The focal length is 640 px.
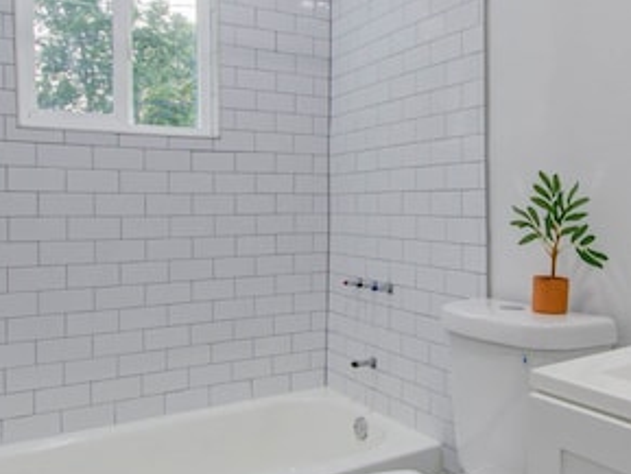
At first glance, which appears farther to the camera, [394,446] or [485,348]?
[394,446]

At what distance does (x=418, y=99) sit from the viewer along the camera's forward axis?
226 cm

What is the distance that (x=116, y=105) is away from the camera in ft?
8.65

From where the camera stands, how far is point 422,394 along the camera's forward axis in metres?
2.22

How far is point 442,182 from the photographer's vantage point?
2.13m

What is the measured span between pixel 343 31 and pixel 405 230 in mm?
974

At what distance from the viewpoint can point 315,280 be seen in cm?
289

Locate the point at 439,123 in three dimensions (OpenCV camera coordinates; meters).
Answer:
(0.43, -0.38, 2.14)

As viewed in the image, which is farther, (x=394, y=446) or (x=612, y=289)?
(x=394, y=446)

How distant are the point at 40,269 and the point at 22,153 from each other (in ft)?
1.33

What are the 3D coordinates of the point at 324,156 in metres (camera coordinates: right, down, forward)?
(0.06, -0.36, 2.90)

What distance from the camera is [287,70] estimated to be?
2.81 meters

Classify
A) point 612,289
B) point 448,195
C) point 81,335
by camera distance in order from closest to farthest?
point 612,289, point 448,195, point 81,335

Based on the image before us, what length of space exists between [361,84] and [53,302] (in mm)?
1415

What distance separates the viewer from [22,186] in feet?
7.94

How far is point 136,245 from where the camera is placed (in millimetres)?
2574

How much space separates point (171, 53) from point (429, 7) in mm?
1097

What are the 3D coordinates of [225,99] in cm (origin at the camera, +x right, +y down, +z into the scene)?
(-34, -55, 270)

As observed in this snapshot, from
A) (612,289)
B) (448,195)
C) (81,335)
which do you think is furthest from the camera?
(81,335)

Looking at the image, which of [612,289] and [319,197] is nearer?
[612,289]

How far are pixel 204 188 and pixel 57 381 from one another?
0.88 metres

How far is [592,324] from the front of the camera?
1408 mm

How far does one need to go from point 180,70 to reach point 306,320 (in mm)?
1159
